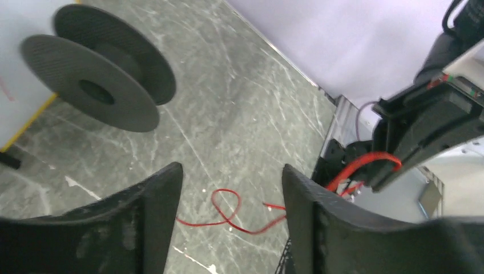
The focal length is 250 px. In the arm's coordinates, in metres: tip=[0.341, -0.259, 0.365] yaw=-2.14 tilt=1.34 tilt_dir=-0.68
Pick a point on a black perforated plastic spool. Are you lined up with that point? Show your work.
Black perforated plastic spool: pixel (66, 65)
Going straight down, the gripper lands at: (150, 221)
Error right in the image ~ -0.155 m
Error up in the image ~ 0.172 m
Image right, in the arm's axes = (cos(yaw), sin(yaw)) = (cos(-2.14), sin(-2.14)) = (-0.539, -0.842)
Image up, in the arm's axes = (-sin(yaw), cos(yaw)) = (0.842, -0.539)
Move = error right * image right + error up * image up = -0.155 * (-0.539, -0.842) + 0.172 * (0.842, -0.539) = (0.228, 0.038) m
New position = tip + move = (0.341, -0.259) + (0.228, 0.038) = (0.569, -0.221) m
Distance to move = sqrt(0.228**2 + 0.038**2) = 0.231 m
Lined up (within 0.02 m)? 0.231 >= 0.02, so no
